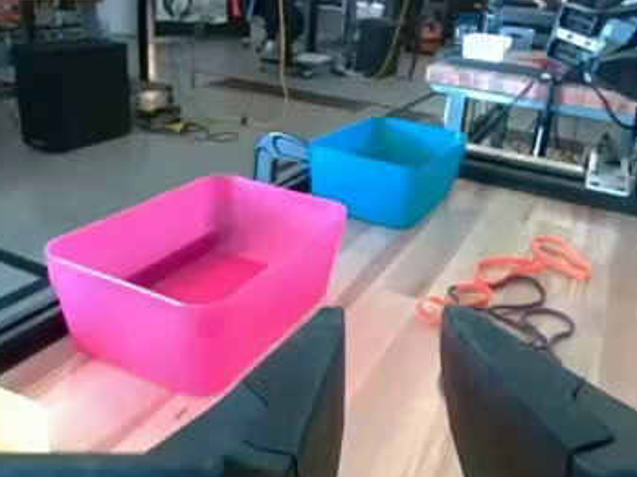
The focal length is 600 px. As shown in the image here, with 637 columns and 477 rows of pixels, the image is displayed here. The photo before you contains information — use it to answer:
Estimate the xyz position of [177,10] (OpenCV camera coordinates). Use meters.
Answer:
(-1.054, -1.712, 4.473)

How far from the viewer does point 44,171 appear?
310.2cm

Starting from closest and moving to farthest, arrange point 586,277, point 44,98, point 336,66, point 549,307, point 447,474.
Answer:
point 447,474 < point 549,307 < point 586,277 < point 44,98 < point 336,66

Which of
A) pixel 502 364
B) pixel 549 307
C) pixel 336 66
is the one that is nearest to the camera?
pixel 502 364

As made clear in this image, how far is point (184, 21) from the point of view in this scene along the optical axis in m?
4.52

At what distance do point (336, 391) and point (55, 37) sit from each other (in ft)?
13.29

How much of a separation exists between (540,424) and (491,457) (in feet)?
0.06

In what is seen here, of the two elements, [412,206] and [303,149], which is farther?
[303,149]

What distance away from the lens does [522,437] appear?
69 mm

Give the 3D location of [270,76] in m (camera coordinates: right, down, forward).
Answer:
(-0.410, -1.416, 5.189)

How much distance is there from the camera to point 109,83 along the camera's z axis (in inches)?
138.21

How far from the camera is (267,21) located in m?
4.86

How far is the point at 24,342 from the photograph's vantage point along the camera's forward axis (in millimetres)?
362

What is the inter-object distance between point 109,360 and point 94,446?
6.6cm

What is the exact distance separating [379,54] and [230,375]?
196.53 inches

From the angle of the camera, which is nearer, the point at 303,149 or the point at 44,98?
the point at 303,149

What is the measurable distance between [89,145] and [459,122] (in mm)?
2472

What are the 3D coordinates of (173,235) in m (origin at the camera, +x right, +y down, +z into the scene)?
(-0.111, -0.002, 0.464)

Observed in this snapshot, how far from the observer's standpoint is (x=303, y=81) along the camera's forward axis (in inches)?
207.58

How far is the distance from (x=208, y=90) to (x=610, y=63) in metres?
4.72

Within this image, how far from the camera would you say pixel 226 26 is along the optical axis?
15.519 feet

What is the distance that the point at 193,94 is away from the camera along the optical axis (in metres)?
4.84
